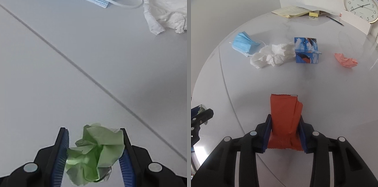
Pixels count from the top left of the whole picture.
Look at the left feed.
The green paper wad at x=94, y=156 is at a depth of 0.101 m.
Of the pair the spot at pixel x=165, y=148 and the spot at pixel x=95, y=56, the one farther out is the spot at pixel x=95, y=56.
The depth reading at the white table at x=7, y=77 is 0.183 m.
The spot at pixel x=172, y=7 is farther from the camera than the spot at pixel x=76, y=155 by 0.101 m.
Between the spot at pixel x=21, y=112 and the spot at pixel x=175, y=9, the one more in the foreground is the spot at pixel x=21, y=112.
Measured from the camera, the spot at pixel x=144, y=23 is 0.212 m away.
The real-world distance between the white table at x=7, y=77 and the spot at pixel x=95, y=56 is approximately 0.101 m.
